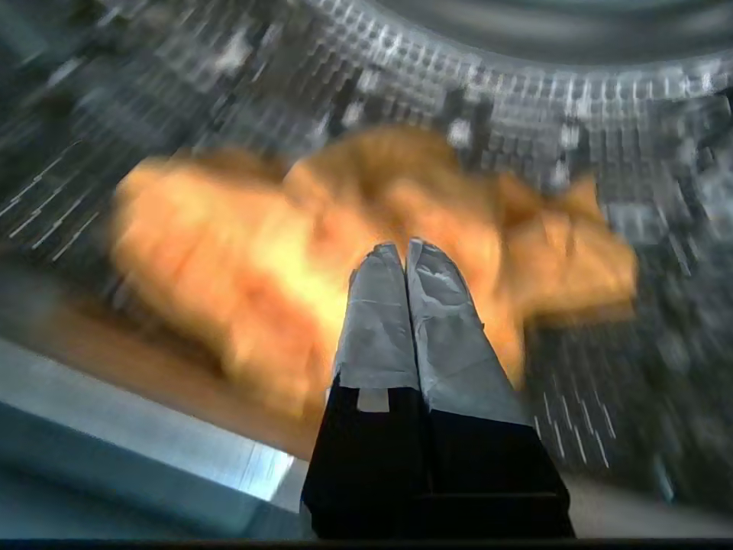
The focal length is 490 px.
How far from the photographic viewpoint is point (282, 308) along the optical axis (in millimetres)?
242

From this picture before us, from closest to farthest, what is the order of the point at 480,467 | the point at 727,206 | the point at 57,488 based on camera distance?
1. the point at 480,467
2. the point at 57,488
3. the point at 727,206

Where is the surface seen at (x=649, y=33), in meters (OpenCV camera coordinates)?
(0.182, -0.155, 0.321)

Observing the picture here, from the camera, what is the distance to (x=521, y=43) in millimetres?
339

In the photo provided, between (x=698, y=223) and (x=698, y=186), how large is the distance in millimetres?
27

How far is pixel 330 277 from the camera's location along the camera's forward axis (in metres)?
0.24

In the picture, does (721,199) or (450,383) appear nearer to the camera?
(450,383)

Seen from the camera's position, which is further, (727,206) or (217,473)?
(727,206)

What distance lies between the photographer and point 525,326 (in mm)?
284

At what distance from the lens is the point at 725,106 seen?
1.004ft

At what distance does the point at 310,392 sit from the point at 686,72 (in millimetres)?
311

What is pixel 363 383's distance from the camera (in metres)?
0.08

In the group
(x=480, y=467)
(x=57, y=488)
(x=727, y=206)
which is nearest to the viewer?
(x=480, y=467)

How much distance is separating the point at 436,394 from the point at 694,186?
29.6 centimetres

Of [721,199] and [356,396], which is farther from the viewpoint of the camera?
[721,199]

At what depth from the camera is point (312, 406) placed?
0.735 ft

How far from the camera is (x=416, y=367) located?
0.09 metres

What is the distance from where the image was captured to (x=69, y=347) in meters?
0.19

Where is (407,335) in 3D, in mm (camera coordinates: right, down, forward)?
(8, 12, 96)

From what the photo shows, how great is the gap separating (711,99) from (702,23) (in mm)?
48

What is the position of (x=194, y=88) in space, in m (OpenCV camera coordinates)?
(-0.107, -0.115, 0.306)

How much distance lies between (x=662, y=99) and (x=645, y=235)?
96 mm

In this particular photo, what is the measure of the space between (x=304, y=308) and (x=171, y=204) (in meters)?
0.08
